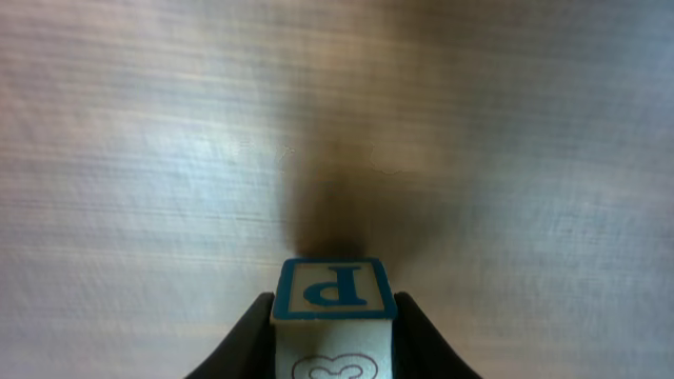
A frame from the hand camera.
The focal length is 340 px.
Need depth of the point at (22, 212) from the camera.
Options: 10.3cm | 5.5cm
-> 10.3cm
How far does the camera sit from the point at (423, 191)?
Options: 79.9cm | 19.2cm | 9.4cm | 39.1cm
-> 9.4cm
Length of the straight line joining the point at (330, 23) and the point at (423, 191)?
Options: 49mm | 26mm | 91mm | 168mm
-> 49mm
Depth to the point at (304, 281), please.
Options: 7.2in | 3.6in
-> 3.6in
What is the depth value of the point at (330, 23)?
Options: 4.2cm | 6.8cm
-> 6.8cm
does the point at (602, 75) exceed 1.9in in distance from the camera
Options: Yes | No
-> Yes
